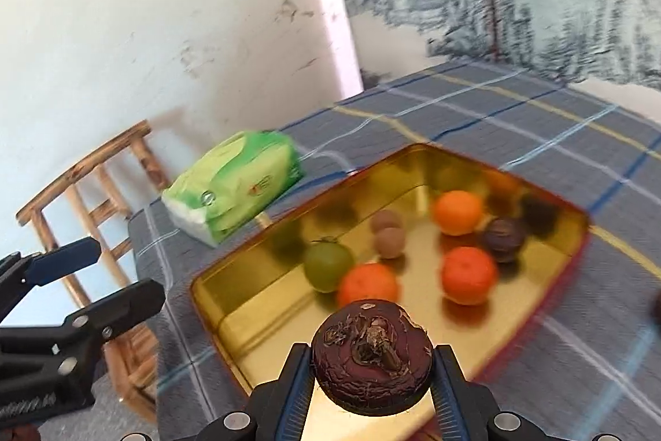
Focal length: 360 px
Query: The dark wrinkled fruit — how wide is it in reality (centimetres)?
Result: The dark wrinkled fruit: about 3.8 cm.
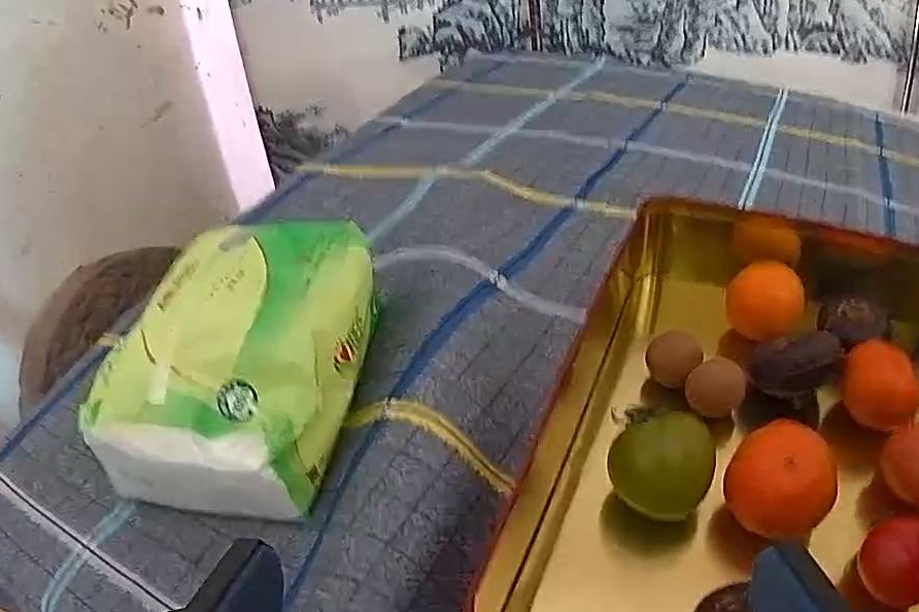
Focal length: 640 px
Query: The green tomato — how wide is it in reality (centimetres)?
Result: The green tomato: about 3.7 cm.
